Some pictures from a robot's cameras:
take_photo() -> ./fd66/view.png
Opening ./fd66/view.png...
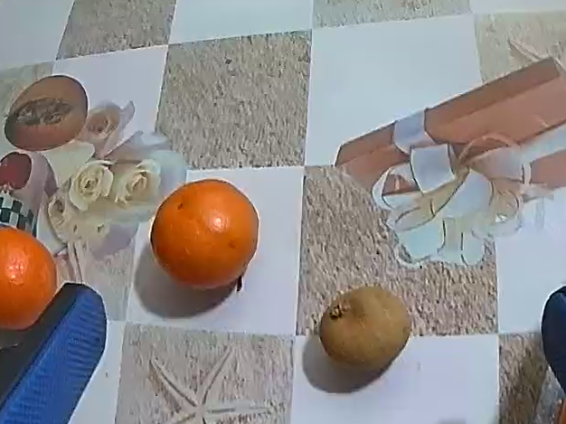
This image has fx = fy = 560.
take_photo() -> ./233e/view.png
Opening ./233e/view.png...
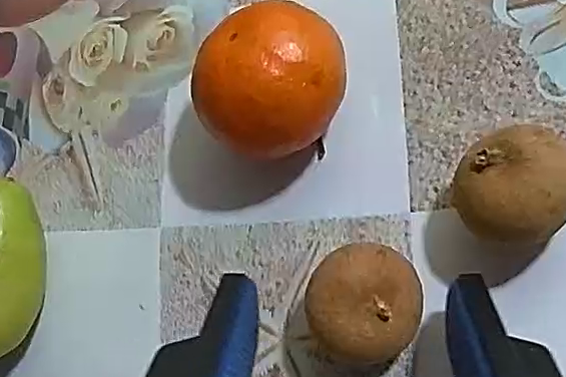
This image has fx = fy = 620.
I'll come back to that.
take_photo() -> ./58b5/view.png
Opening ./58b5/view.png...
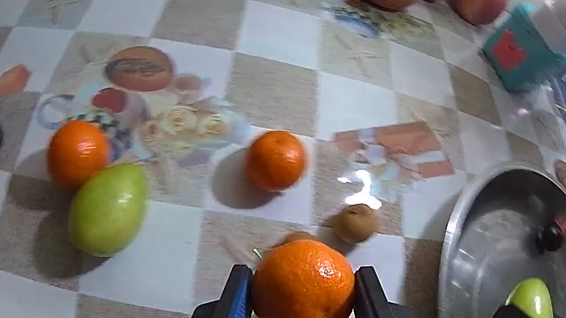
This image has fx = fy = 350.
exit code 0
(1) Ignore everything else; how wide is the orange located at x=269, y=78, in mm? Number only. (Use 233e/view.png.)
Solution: 34
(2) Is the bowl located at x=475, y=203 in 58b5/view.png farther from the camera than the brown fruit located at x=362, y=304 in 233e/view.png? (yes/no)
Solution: yes
